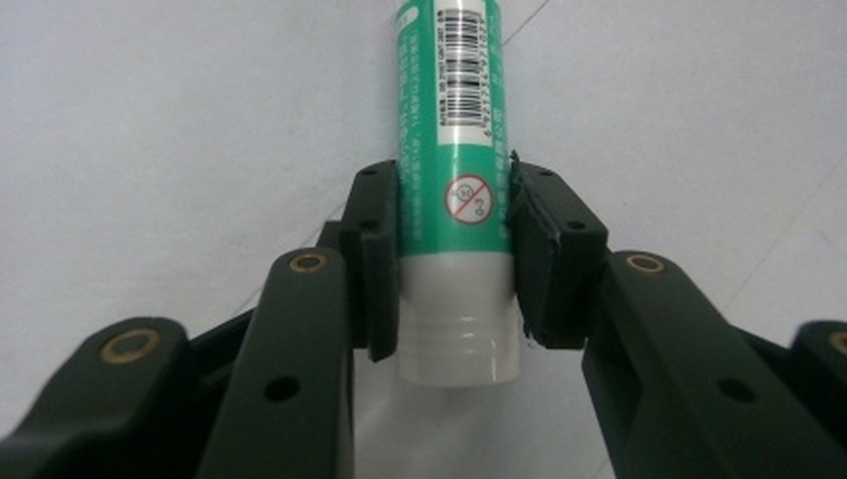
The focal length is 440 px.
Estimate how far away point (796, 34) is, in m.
0.126
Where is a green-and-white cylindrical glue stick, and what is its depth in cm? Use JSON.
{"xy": [456, 348], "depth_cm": 7.8}
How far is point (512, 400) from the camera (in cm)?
10.7
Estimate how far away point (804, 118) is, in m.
0.123
